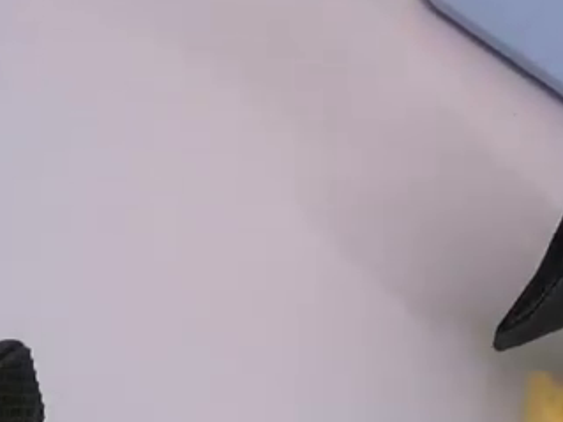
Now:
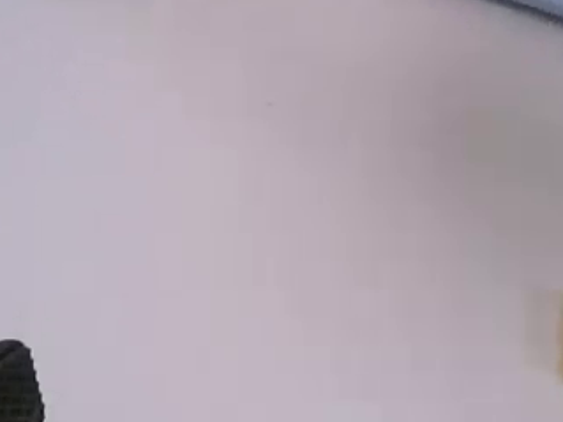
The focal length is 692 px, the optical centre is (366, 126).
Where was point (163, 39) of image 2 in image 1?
[201, 20]
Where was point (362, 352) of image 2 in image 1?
[327, 383]
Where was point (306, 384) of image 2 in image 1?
[267, 400]
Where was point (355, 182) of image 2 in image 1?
[354, 213]
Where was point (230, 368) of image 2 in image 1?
[197, 365]
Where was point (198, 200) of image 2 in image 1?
[202, 189]
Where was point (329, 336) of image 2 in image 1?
[298, 359]
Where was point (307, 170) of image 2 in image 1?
[312, 189]
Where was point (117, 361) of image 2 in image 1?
[89, 329]
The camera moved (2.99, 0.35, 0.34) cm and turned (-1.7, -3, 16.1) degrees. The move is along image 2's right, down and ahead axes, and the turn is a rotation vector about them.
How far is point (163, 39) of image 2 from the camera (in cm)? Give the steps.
Match in image 1: (201, 20)
Lens distortion: small
Corrected for the turn = (201, 20) rotated by (1.7, 3, -16.1) degrees = (212, 45)
Disparity in x = 212 − 163 = 49 px
Pixels from centre = 212 − 366 = -154 px
Depth = (focal length × move right − pixels from centre × move ahead) ÷ disparity = (692 × 2.99 − (-154) × 0.34) ÷ 49 = (2069.08 − (-52.36)) ÷ 49 = 2121.44 ÷ 49 = 43.3 cm
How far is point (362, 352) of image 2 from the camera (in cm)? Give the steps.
Match in image 1: (327, 383)
Lens distortion: small
Corrected for the turn = (327, 383) rotated by (1.7, 3, -16.1) degrees = (432, 356)
Disparity in x = 432 − 362 = 70 px
Pixels from centre = 432 − 366 = 66 px
Depth = (focal length × move right − pixels from centre × move ahead) ÷ disparity = (692 × 2.99 − 66 × 0.34) ÷ 70 = (2069.08 − 22.44) ÷ 70 = 2046.64 ÷ 70 = 29.2 cm
